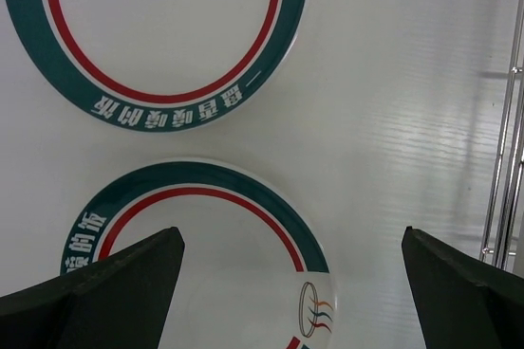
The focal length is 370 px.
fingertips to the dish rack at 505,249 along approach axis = 45 mm.
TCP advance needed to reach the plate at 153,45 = 156 mm.
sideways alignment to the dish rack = Right by 139 mm.
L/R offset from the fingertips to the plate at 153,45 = Left by 97 mm.
